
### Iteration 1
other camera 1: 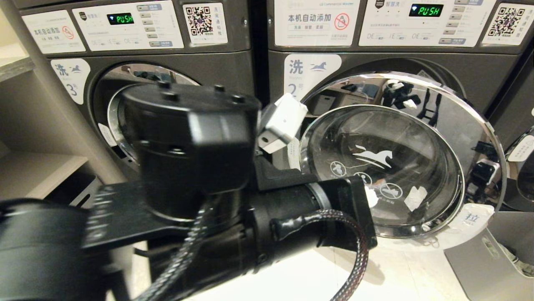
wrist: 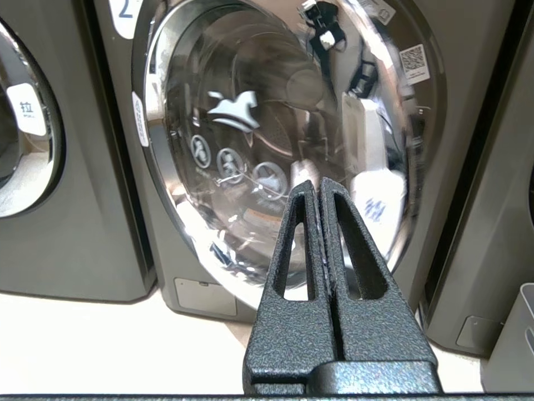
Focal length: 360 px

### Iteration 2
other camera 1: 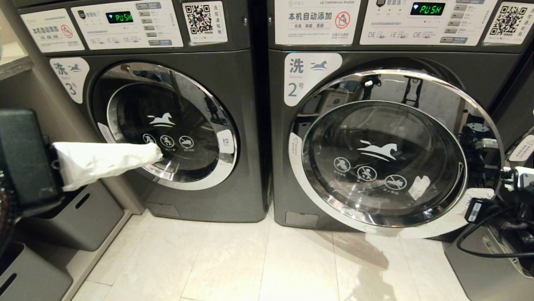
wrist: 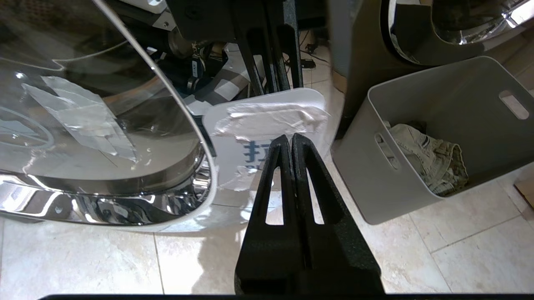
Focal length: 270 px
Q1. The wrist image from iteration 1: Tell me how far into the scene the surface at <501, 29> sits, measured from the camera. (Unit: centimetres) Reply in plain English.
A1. About 56.6 cm.

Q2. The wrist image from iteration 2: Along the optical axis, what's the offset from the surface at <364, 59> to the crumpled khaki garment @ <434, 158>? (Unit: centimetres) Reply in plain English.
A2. My estimate is 25.2 cm.

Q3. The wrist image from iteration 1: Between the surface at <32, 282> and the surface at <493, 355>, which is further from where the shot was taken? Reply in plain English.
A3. Probably the surface at <32, 282>.

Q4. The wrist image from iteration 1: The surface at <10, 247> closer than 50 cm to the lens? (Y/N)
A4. N

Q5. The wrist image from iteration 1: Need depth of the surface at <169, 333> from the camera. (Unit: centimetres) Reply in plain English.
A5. About 100.4 cm.

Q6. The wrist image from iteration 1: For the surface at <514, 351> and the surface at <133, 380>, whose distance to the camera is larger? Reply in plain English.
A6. the surface at <133, 380>

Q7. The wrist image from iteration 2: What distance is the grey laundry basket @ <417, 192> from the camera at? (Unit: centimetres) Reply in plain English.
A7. That's 52.0 cm.

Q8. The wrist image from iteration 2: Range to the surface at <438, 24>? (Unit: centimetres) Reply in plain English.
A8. The camera is 52.9 cm from the surface at <438, 24>.

